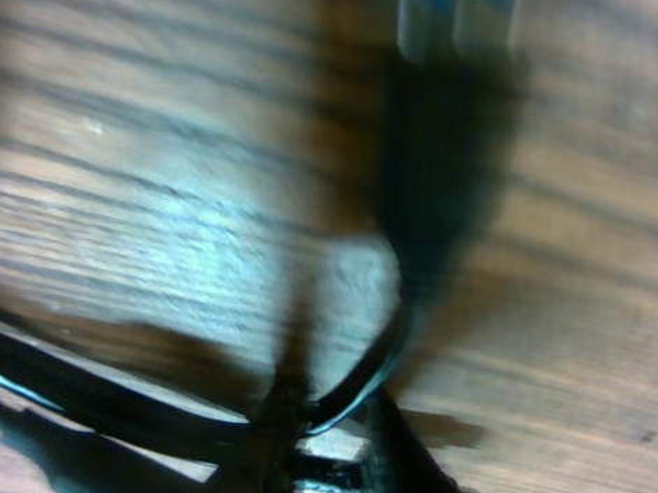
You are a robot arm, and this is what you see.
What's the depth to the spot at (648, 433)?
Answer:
0.099 m.
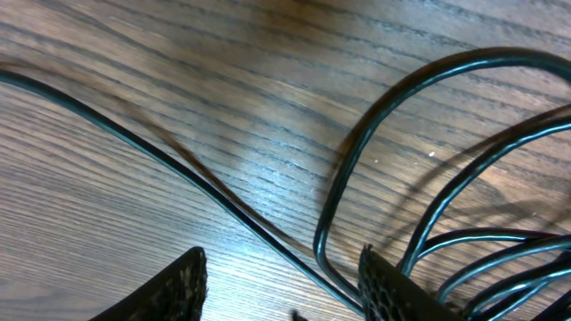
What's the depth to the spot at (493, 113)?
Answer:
0.095 m.
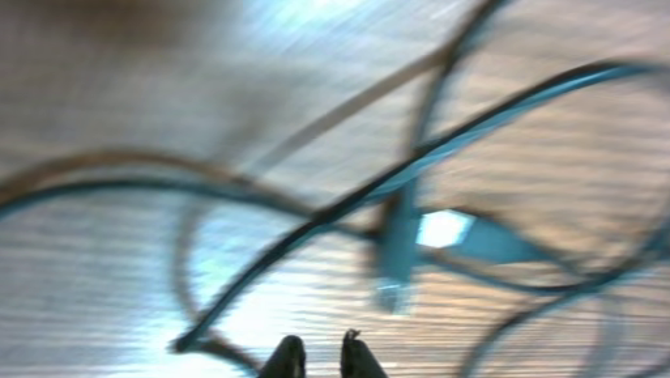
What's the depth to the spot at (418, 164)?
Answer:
0.135 m.
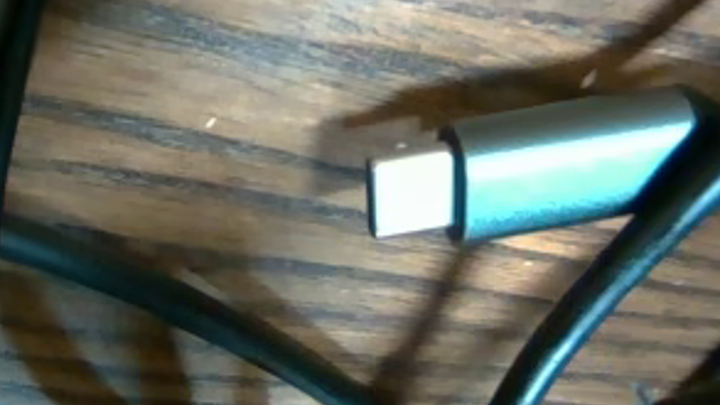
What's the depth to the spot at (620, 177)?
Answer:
0.078 m.
